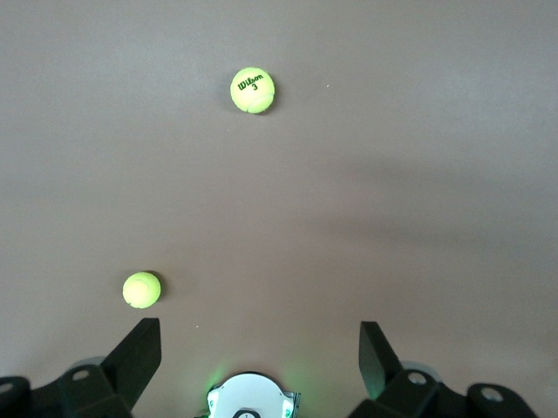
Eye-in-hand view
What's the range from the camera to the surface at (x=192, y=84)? 0.566 m
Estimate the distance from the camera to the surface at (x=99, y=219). 0.638 m
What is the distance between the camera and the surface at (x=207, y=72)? 0.559 m
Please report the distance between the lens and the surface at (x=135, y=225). 0.639 m
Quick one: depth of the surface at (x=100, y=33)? 0.547 m
